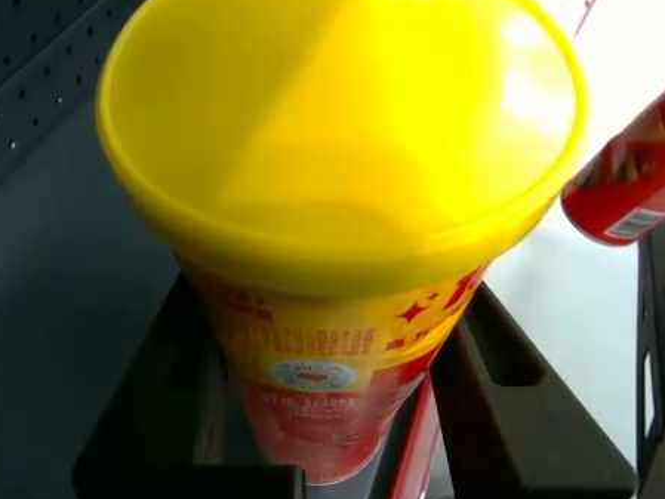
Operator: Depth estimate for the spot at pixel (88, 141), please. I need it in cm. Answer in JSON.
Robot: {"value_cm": 33.9}
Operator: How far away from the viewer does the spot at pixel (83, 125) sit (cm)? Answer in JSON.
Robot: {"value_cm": 34.8}
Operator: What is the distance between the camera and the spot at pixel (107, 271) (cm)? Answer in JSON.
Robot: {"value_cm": 27.9}
